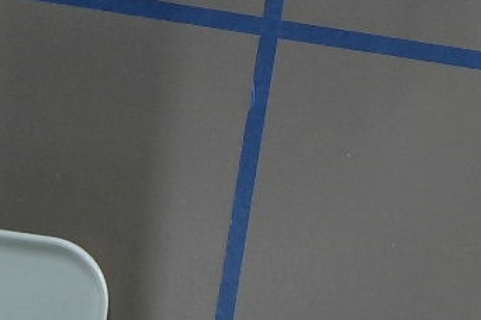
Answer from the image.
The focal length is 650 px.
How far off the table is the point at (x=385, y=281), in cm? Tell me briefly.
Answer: Its height is 0.0 centimetres.
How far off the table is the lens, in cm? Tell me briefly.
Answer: It's 35.7 centimetres up.
